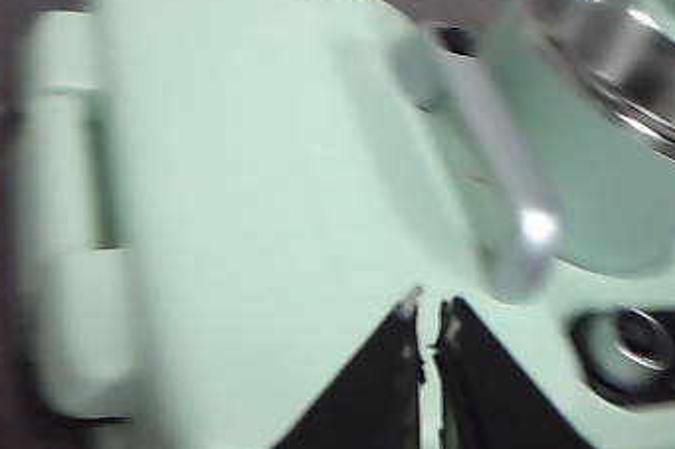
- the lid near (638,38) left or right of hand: Right
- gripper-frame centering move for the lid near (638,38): 10.2cm to the right; 5.0cm down
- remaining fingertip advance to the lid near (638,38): 32.4cm
